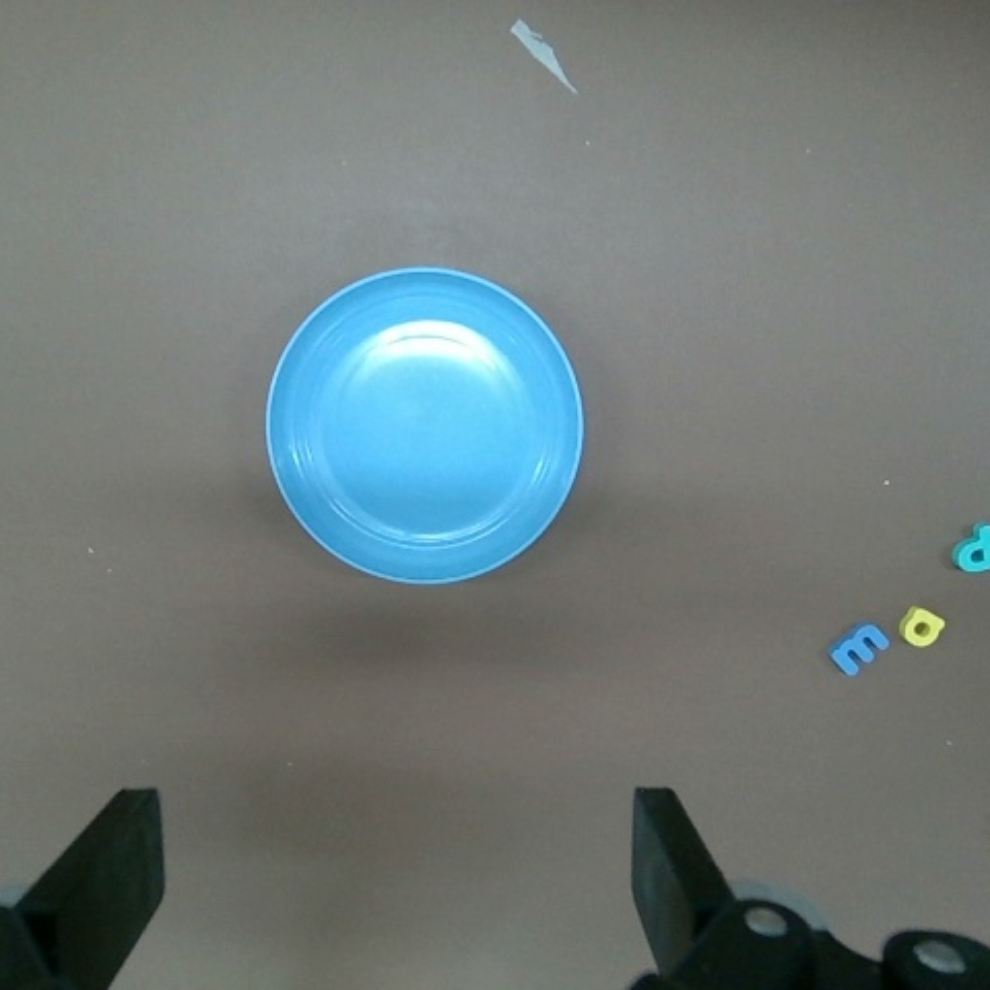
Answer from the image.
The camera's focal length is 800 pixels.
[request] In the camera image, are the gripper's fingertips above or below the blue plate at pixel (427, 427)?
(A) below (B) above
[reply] (A)
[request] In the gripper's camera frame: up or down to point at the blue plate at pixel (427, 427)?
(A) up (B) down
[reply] (A)
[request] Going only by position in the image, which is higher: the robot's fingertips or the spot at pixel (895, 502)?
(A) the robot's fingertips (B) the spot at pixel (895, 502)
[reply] (B)
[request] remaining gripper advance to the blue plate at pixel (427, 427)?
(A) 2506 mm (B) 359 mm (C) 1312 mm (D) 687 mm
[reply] (B)
